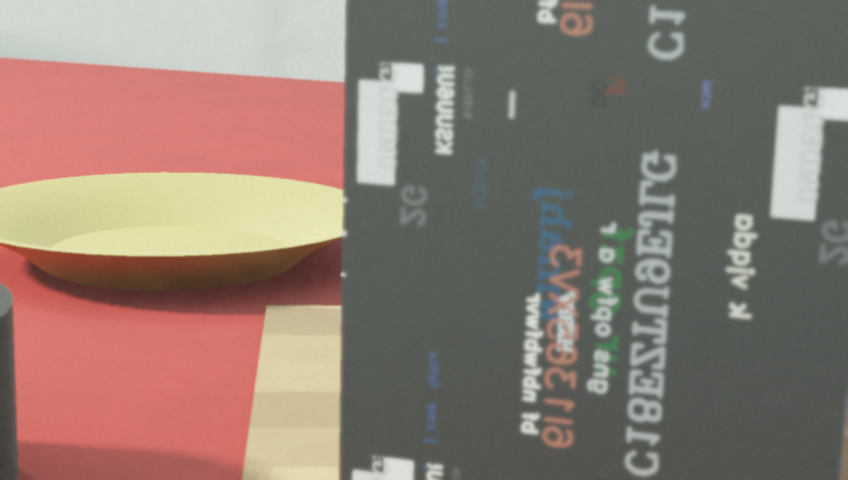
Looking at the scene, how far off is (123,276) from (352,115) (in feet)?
0.944

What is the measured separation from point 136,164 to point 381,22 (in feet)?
1.884

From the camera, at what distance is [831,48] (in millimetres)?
273

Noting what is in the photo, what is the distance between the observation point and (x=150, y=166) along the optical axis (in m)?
0.847

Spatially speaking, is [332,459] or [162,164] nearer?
[332,459]

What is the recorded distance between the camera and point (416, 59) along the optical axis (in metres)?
0.297

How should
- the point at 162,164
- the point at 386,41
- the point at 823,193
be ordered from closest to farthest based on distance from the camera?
1. the point at 823,193
2. the point at 386,41
3. the point at 162,164

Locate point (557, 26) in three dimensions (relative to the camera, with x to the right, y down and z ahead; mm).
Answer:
(25, -39, 287)

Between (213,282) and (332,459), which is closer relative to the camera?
(332,459)

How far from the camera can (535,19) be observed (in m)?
0.288

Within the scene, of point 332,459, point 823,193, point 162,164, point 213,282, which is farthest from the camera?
point 162,164

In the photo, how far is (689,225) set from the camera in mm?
287

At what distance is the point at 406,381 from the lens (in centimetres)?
31.1

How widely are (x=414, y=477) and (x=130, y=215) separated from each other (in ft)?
1.277

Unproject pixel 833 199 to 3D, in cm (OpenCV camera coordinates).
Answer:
(7.3, -0.7, 27.7)

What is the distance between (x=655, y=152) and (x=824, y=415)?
57mm

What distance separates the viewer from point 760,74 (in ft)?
0.909

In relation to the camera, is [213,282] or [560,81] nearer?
[560,81]

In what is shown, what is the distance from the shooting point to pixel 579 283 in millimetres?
295

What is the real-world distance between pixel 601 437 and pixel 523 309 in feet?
0.095

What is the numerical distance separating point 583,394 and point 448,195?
46 millimetres

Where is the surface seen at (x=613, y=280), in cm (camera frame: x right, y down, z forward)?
(3.6, 0.8, 29.3)

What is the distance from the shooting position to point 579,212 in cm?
29.3
